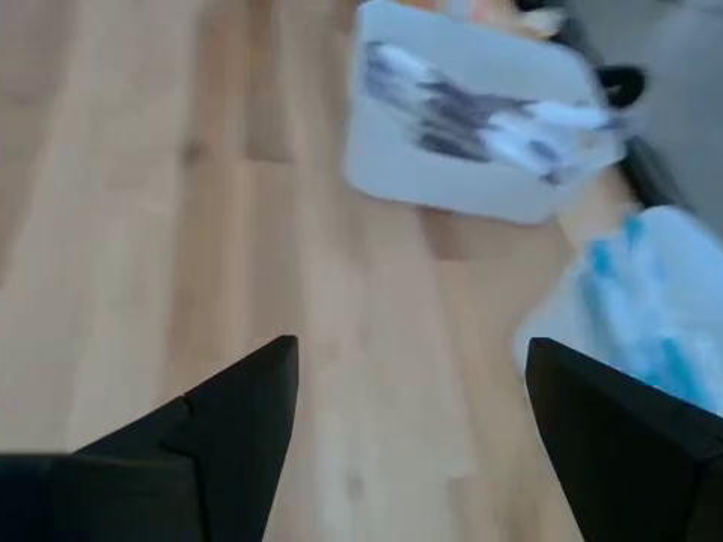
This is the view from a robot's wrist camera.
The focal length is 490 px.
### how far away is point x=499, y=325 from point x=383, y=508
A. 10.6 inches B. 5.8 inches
B.

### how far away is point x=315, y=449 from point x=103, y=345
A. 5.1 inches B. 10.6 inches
A.

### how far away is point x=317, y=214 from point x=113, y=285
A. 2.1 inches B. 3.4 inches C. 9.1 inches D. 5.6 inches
D.

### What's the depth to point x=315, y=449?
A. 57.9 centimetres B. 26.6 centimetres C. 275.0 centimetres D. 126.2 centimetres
B.

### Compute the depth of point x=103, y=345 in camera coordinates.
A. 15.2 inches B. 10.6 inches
B.

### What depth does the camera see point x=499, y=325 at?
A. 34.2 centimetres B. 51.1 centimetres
A.

